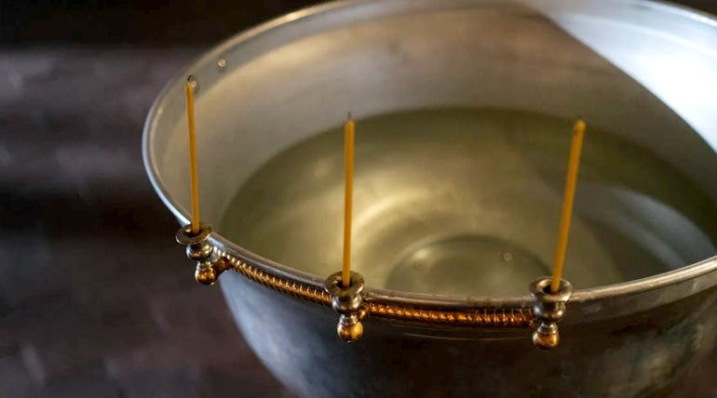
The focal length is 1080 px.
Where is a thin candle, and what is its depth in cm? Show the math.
Pixel: (348, 201)
Edges: (346, 286), (348, 115)
Size in the image = sqrt((348 - 346)^2 + (286 - 115)^2) = 171 px
Actual size: about 13.4 cm
Depth = focal length * actual size / size in the image = 1080 * 13.4 / 171 = 84.6 cm
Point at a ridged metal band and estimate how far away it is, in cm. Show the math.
Pixel: (389, 307)
Edges: (219, 259), (529, 326)
Size in the image = sqrt((529 - 219)^2 + (326 - 259)^2) = 317 px
Actual size: about 26.3 cm
Depth = focal length * actual size / size in the image = 1080 * 26.3 / 317 = 89.6 cm
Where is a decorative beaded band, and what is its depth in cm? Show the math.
Pixel: (381, 309)
Edges: (188, 256), (557, 328)
Size in the image = sqrt((557 - 188)^2 + (328 - 256)^2) = 376 px
Actual size: about 31.1 cm
Depth = focal length * actual size / size in the image = 1080 * 31.1 / 376 = 89.3 cm
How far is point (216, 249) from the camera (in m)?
0.958
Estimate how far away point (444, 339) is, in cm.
95.3
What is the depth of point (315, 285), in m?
0.906
